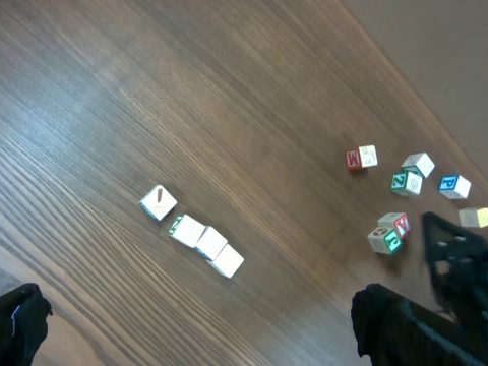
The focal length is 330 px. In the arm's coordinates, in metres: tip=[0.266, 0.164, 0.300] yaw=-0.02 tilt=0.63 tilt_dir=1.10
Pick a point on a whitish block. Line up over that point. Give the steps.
Whitish block: pixel (159, 202)
Spot straight below the gripper: (124, 237)
Offset right in the picture ≈ 0.036 m
Offset up in the picture ≈ 0.040 m
Picture right, in the arm's axes = (cos(yaw), sin(yaw)) = (cos(-0.02), sin(-0.02)) = (1.000, -0.020)
Picture up, in the arm's axes = (-sin(yaw), cos(yaw)) = (0.020, 1.000)
Move = offset right × picture right + offset up × picture up = 0.036 × (1.000, -0.020) + 0.040 × (0.020, 1.000) = (0.037, 0.039) m
New position = tip + move = (0.266, 0.164) + (0.037, 0.039) = (0.303, 0.203) m
Distance to move = √(0.037² + 0.039²) = 0.054 m
Lined up before moving (within 0.02 m)? 0.054 ≥ 0.02, so no
